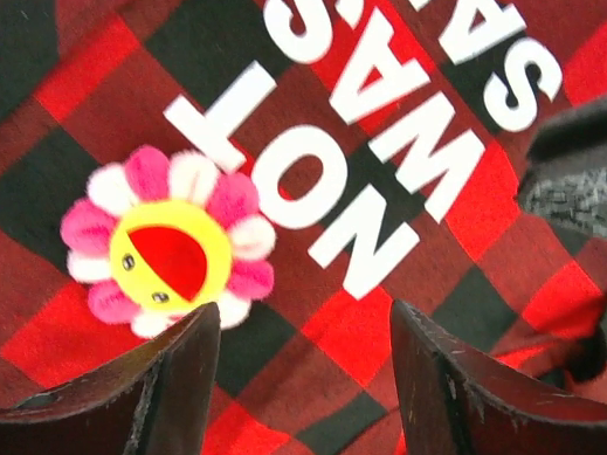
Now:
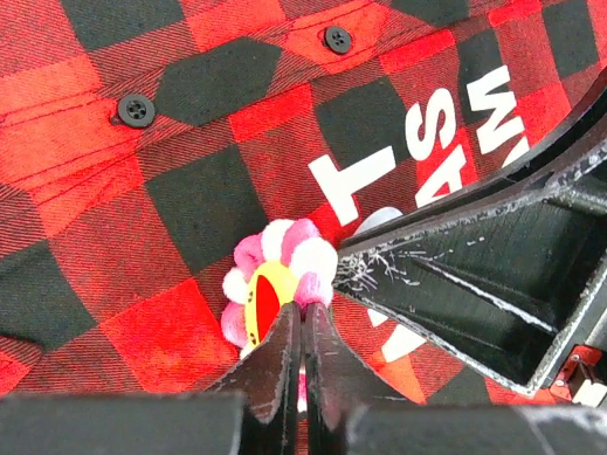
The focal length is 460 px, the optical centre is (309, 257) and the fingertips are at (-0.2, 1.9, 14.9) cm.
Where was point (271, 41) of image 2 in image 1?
out of view
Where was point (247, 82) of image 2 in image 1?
[30, 49]
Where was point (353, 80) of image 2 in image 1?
out of view
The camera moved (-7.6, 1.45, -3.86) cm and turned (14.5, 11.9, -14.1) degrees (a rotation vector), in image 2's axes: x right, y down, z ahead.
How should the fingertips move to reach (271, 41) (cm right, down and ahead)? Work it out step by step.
Same point in image 1: out of view, so can't triangulate
Depth by eye: about 17.7 cm
Right of the camera = (x - centre x) * depth / focal length = (271 - 309) * 17.7 / 460 = -1.5 cm
Down from the camera = (y - centre y) * depth / focal length = (41 - 257) * 17.7 / 460 = -8.3 cm
From the fingertips = (right, down, depth) - fingertips = (-1.5, -8.3, 17.7) - (-0.2, 1.9, 14.9) = (-1.3, -10.2, 2.8) cm
Would closing now pinch that exact spot? no
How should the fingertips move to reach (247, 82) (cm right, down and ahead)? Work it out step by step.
Same point in image 1: (30, 49)
Lens distortion: small
With the camera's turn undone = (30, 49) rotated by (-14.5, -11.9, 14.1) degrees = (-30, 83)
Disparity in x = -30 - 247 = -277 px
Pixels from centre = -30 - 309 = -339 px
Depth = (focal length * move right - pixels from centre * move ahead) / disparity = (460 * (-7.6) - (-339) * (-3.86)) / (-277) = (-3496 - 1308.54) / (-277) = -4804.54 / (-277) = 17.3 cm
Right of the camera = (x - centre x) * depth / focal length = (247 - 309) * 17.3 / 460 = -2.3 cm
Down from the camera = (y - centre y) * depth / focal length = (82 - 257) * 17.3 / 460 = -6.6 cm
From the fingertips = (right, down, depth) - fingertips = (-2.3, -6.6, 17.3) - (-0.2, 1.9, 14.9) = (-2.1, -8.5, 2.4) cm
Would closing now pinch that exact spot? no
